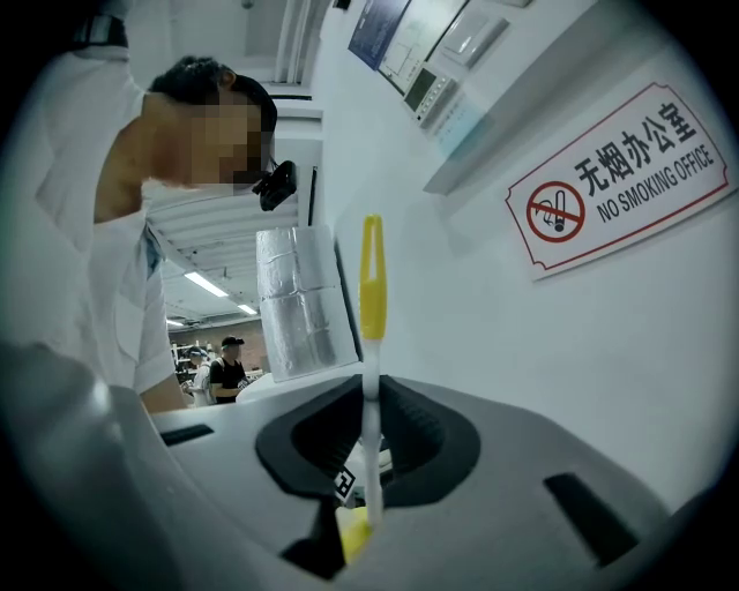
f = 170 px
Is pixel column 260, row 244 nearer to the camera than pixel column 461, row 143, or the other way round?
Should be pixel column 461, row 143.
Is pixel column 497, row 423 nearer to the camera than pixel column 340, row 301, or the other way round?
Should be pixel column 497, row 423.
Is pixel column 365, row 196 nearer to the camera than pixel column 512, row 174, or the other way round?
Should be pixel column 512, row 174.
